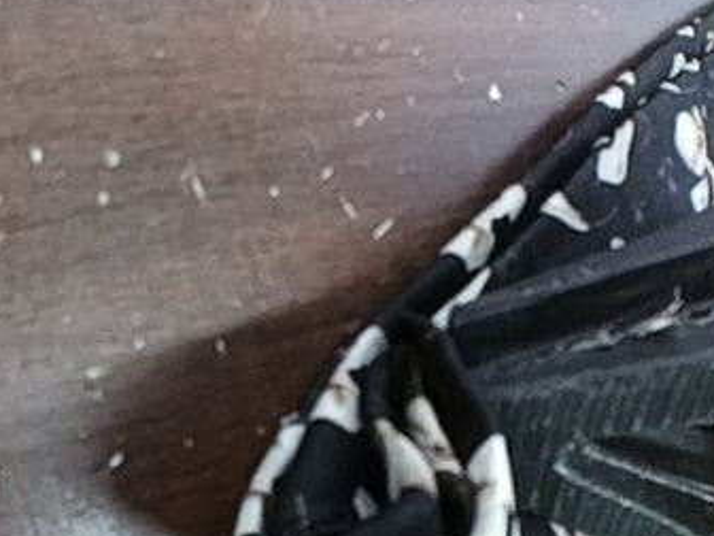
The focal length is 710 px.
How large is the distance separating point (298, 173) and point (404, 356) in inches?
1.14

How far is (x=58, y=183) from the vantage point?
77 mm

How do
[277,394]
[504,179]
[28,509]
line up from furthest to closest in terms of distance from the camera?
[504,179], [277,394], [28,509]

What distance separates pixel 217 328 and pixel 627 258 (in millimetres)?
59

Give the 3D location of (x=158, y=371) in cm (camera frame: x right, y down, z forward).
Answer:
(-2.4, 1.2, 8.3)

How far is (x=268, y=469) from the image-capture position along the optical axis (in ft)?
0.280

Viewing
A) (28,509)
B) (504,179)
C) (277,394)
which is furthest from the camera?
(504,179)

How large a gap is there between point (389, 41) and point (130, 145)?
4.8cm

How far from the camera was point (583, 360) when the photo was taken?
0.082 metres

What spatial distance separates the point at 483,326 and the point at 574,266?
1.7cm

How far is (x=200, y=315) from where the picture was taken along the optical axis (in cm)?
8.7

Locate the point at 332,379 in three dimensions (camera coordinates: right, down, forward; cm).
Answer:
(-0.3, 1.5, 9.4)

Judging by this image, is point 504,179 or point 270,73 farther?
point 504,179

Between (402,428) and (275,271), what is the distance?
2.7 cm

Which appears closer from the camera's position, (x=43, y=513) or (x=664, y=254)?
(x=43, y=513)

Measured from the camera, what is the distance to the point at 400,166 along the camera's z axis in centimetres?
11.0

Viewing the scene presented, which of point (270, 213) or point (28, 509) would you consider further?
point (270, 213)

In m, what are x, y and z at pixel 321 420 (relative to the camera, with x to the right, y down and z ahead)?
(-0.004, 0.019, 0.088)

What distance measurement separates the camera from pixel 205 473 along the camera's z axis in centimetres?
8.5

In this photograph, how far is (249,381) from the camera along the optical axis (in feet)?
0.296

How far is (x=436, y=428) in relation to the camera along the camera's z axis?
83 millimetres

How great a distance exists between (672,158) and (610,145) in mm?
29

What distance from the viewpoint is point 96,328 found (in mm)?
78
